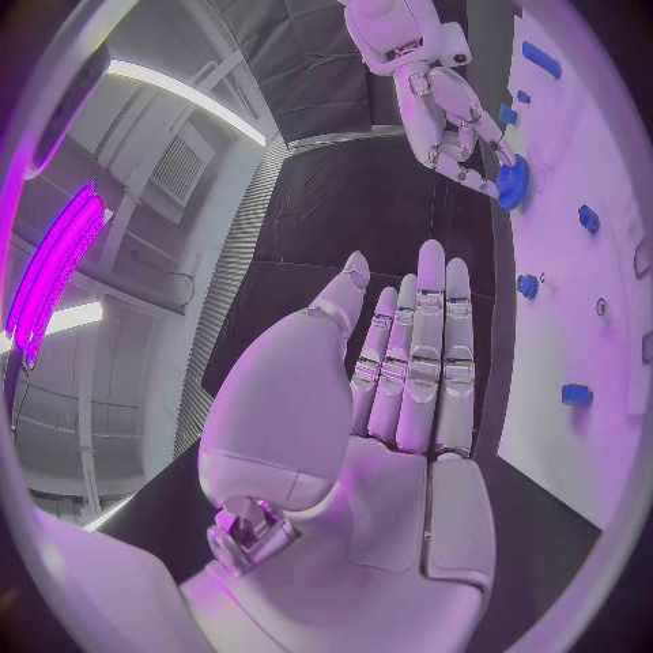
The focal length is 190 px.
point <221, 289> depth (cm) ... 122.3
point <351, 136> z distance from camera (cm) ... 95.8
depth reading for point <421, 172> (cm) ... 72.3
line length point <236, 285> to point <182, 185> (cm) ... 131.1
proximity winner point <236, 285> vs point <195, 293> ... point <236, 285>
